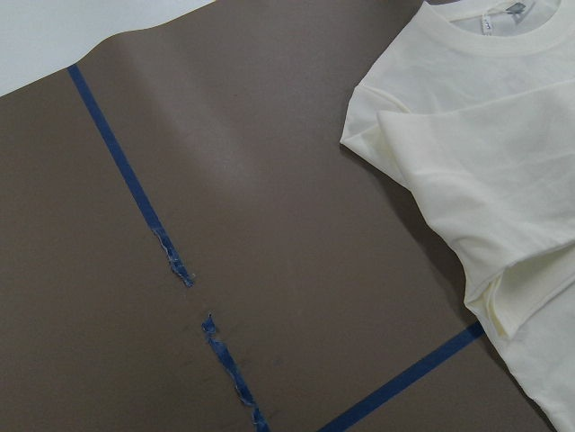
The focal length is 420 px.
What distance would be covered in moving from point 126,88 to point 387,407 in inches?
14.13

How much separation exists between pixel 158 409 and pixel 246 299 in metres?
0.100

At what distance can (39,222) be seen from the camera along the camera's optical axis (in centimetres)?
35.2

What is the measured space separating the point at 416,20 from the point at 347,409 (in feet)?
1.221

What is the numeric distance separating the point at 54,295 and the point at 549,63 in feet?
1.629

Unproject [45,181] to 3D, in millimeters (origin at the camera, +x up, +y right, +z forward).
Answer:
(33, -213, 366)

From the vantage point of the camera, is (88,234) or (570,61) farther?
(570,61)

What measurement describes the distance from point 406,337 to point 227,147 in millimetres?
220

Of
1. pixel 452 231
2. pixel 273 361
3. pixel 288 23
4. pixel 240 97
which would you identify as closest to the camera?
pixel 273 361

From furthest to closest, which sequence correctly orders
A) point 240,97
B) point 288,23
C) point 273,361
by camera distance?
point 288,23
point 240,97
point 273,361

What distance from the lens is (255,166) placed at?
37.1cm

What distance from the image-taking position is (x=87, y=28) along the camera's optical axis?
56.6cm

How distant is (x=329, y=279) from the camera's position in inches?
13.16

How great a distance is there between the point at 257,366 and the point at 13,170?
275 millimetres

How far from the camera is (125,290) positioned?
0.332 m

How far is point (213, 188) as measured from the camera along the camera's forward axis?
0.363m

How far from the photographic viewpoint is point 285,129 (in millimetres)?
384

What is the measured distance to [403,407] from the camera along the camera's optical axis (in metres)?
0.300

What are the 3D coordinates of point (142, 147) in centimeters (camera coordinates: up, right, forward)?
(6.4, -13.2, 37.8)

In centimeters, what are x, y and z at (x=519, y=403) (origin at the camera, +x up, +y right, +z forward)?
(-13.4, 16.8, 30.1)

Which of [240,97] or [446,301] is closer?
[446,301]

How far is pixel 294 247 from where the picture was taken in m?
0.344

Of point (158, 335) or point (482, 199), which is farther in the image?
point (482, 199)
